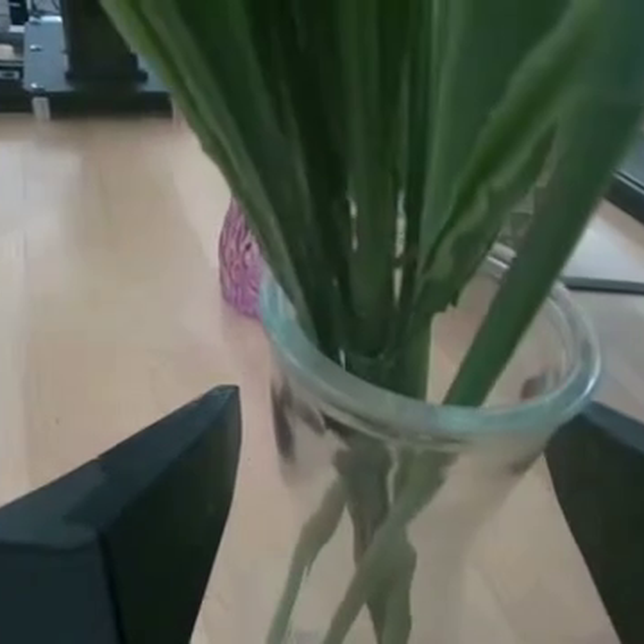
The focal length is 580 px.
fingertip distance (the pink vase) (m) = 0.192
